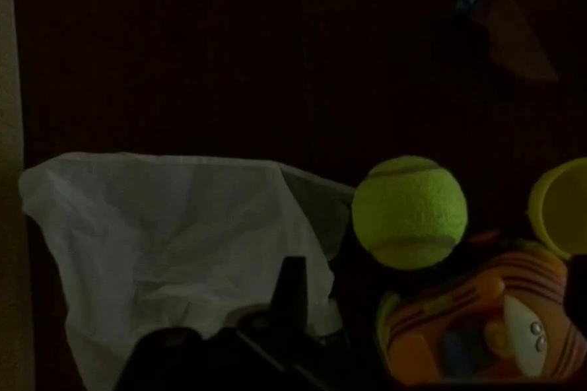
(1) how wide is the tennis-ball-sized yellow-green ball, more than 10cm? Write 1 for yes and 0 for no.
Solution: 0
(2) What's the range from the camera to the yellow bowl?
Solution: 29cm.
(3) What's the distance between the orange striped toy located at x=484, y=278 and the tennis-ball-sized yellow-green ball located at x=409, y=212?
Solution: About 6cm.
